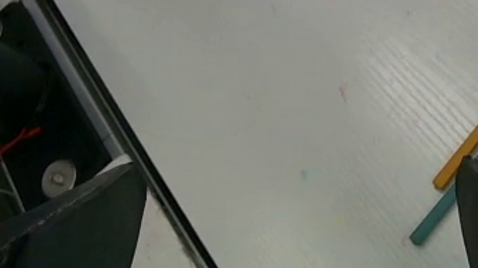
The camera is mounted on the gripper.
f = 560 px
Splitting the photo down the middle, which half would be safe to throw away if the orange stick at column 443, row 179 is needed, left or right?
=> left
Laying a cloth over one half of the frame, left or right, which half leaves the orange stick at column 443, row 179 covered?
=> right
